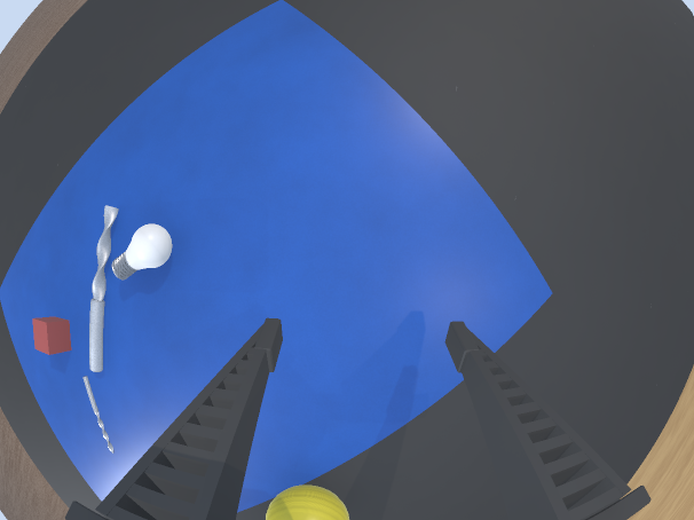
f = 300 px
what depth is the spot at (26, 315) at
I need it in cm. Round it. 13 cm or so.
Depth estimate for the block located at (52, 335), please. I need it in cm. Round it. It's about 11 cm away.
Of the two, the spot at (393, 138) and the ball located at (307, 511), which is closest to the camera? That's the ball located at (307, 511).
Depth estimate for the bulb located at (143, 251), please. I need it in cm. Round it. Roughly 11 cm from the viewpoint.
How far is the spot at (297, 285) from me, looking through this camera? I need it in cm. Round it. Close to 13 cm.
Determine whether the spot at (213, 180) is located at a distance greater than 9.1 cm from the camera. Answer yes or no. Yes.
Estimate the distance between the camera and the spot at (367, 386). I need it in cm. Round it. 13 cm or so.
